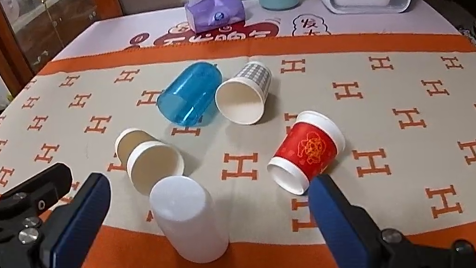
What's the camera depth reading for the plastic tumbler at pixel column 186, row 102? Answer: Roughly 405 millimeters from the viewpoint.
camera to the printed cup at pixel column 313, row 142 distance pls Answer: Its depth is about 290 millimeters.
Estimate how far the printed cup at pixel column 313, row 142 lies from the plastic tumbler at pixel column 186, row 102 in the physical scene. Answer: About 189 millimeters, straight-line.
is the plastic tumbler at pixel column 186, row 102 thinner than 160 millimeters across
Yes or no? Answer: yes
